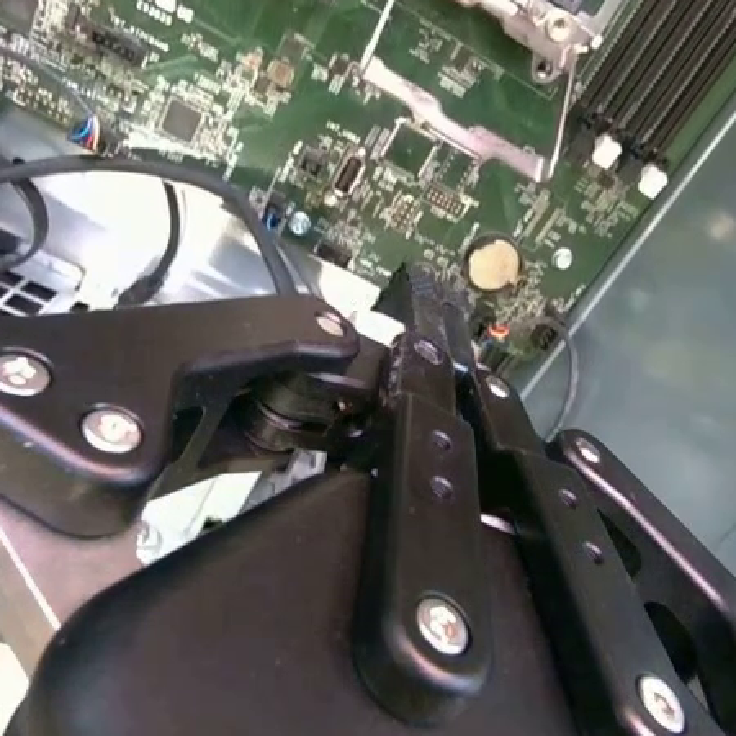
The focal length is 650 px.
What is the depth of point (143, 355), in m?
0.082
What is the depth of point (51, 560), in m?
0.063
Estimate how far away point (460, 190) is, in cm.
23.6
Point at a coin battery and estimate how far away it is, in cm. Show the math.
Pixel: (493, 259)
Endpoints: (465, 264), (522, 264)
Size in the image = 522 - 465 = 57 px
Real size ≈ 2.2 cm
Distance = focal length * real size / size in the image = 650 * 2.2 / 57 = 25.1 cm
